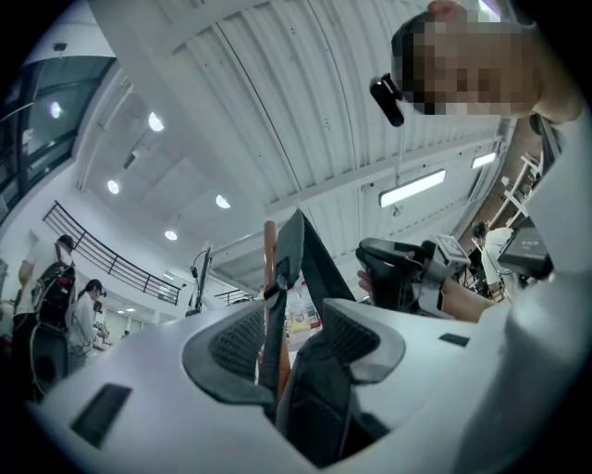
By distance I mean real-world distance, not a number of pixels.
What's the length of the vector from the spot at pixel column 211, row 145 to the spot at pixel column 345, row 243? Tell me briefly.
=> Roughly 244.5 cm.
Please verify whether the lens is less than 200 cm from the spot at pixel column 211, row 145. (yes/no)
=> Yes
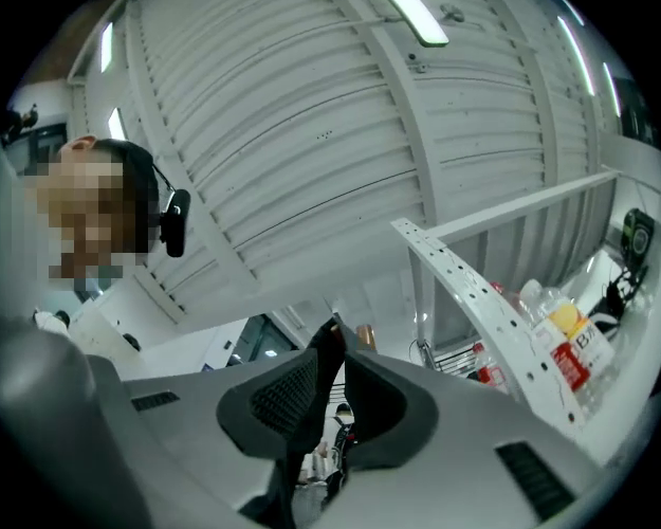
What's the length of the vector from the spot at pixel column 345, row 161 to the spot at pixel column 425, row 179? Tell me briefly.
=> Roughly 60.4 cm.
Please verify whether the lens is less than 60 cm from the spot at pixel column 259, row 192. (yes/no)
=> No
